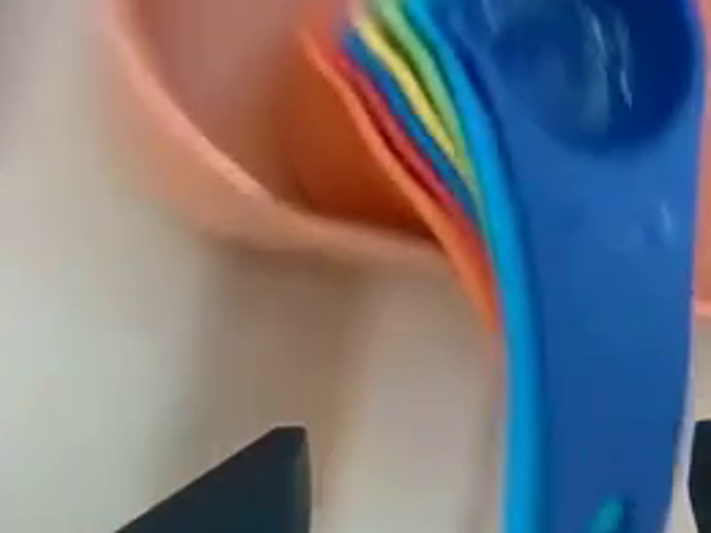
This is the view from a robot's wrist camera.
camera depth of the spot at <58, 362> (centimeters): 19.1
camera depth of the spot at <668, 17> (centimeters): 17.4
lens-to-spot at <25, 441> distance (centimeters): 18.5
